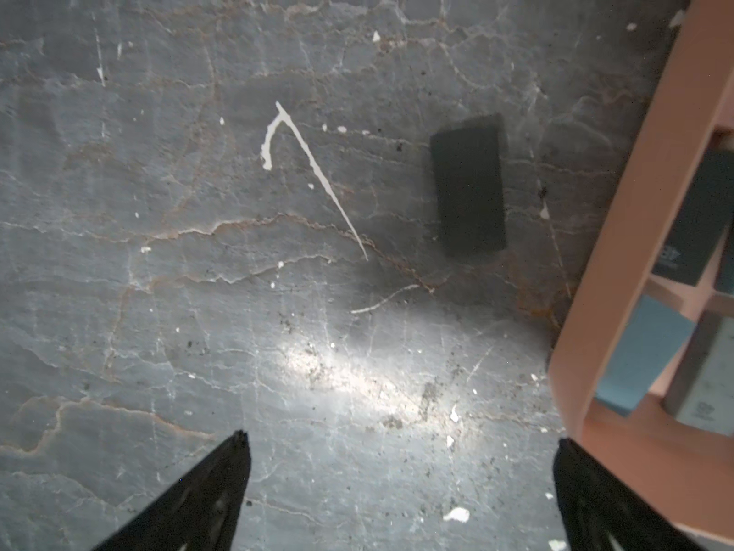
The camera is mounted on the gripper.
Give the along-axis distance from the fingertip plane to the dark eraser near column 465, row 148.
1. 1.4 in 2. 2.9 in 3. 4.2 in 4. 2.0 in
2
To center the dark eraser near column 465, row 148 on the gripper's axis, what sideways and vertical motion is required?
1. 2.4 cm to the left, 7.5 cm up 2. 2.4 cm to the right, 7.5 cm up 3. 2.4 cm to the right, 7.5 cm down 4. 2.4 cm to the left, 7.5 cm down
2
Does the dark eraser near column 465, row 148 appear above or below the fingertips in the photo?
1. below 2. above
2
